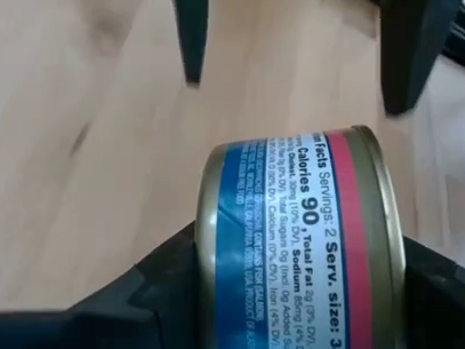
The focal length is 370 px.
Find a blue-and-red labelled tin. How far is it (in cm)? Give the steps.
Pixel: (302, 254)
Edges: (200, 259), (404, 254)
Size in the image = sqrt((404 - 200)^2 + (259 - 254)^2) = 204 px
Physical size: about 4.3 cm
Distance from the camera = focal length * physical size / size in the image = 370 * 4.3 / 204 = 7.8 cm
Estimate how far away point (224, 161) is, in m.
0.095
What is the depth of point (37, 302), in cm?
19.1
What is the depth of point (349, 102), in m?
0.353
